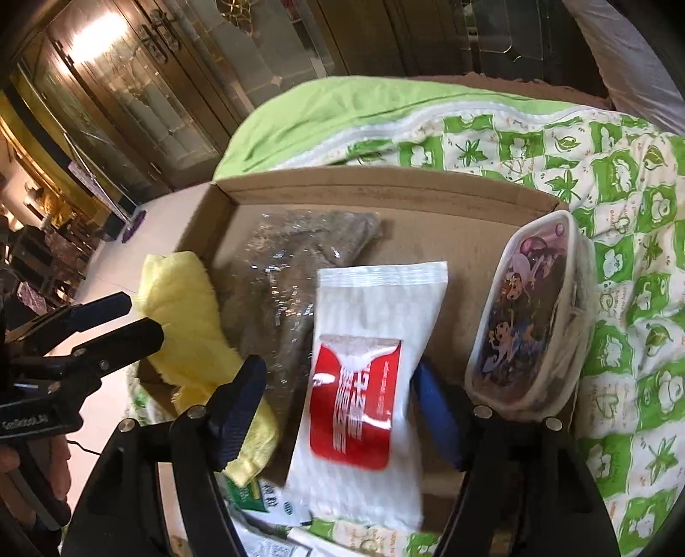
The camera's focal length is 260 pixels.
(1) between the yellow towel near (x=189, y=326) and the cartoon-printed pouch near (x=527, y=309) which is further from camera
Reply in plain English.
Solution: Between the yellow towel near (x=189, y=326) and the cartoon-printed pouch near (x=527, y=309), the object deeper in the scene is the yellow towel.
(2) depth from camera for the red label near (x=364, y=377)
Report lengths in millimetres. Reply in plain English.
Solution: In this image, the depth of the red label near (x=364, y=377) is roughly 117 millimetres.
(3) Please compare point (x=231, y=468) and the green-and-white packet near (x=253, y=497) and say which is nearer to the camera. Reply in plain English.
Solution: Depth-wise, of point (x=231, y=468) and the green-and-white packet near (x=253, y=497), the nearer is point (x=231, y=468).
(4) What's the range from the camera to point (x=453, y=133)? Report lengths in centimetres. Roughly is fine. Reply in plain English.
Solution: Looking through the camera, point (x=453, y=133) is about 18 centimetres away.
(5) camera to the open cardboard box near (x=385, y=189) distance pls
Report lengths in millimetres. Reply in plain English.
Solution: Relative to the camera, the open cardboard box near (x=385, y=189) sits at a depth of 181 millimetres.
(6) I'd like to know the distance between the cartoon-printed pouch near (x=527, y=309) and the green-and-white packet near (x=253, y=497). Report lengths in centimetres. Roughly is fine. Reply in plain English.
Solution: Going straight from the cartoon-printed pouch near (x=527, y=309) to the green-and-white packet near (x=253, y=497) covers 21 centimetres.
